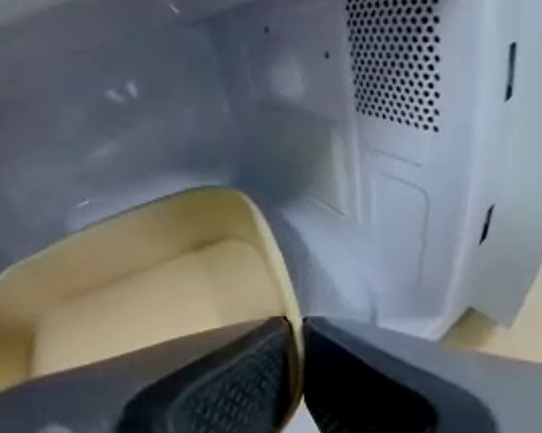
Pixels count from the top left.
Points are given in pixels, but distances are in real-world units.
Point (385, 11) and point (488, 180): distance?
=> Roughly 8 cm in a straight line.
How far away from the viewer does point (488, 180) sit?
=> The depth is 11 cm.
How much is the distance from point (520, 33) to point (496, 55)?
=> I get 2 cm.
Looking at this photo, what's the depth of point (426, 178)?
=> I'd estimate 12 cm.
